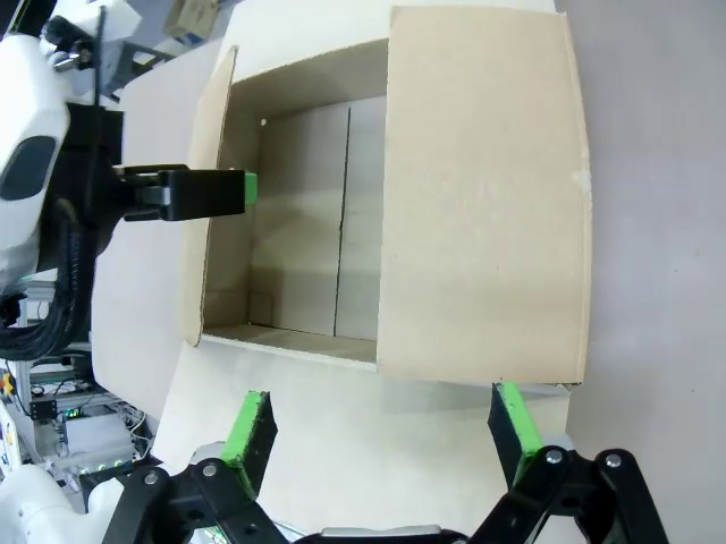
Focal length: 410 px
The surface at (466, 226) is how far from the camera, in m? 0.224
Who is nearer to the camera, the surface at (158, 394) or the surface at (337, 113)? surface at (337, 113)
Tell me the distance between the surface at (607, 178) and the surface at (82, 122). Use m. 0.370
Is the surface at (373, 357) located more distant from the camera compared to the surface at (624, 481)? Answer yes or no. yes
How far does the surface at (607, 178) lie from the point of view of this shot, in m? 0.293
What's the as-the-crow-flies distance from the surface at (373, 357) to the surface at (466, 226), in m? 0.123
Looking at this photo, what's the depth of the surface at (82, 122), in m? 0.167
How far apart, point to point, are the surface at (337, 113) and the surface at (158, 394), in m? 0.472
